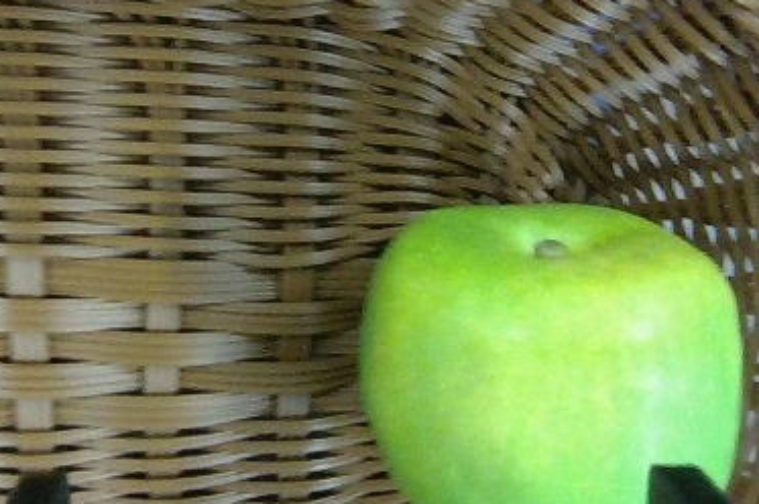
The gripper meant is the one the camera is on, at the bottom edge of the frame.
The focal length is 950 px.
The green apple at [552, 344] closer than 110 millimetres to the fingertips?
Yes.
